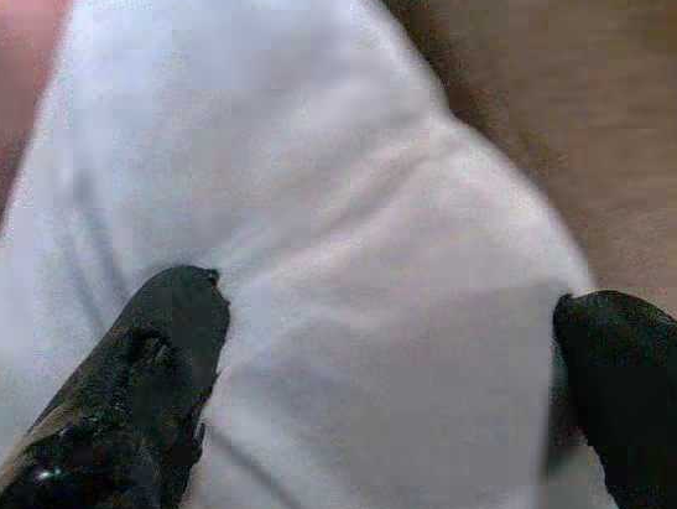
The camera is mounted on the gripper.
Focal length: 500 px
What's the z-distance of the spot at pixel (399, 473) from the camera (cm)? 8.8 cm
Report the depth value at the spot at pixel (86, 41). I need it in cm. 9.9 cm
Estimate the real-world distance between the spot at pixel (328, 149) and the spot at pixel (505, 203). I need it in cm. 3.7 cm
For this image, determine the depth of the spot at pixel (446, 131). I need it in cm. 10.4 cm
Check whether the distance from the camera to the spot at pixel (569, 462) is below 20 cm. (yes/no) yes
